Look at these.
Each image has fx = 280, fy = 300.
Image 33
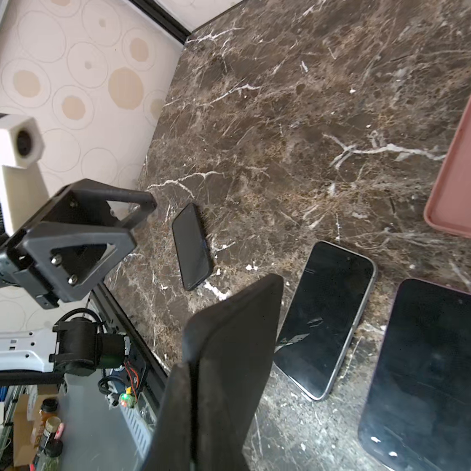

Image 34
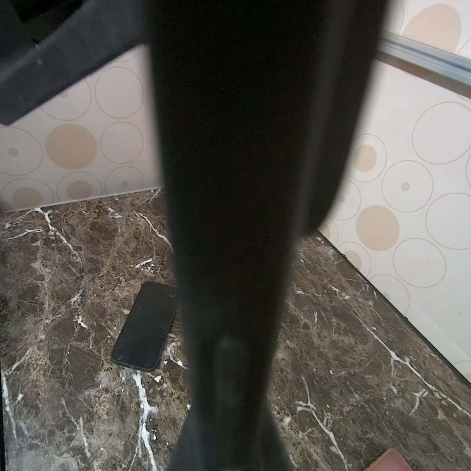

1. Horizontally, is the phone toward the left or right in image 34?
left
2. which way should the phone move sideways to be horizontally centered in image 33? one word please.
left
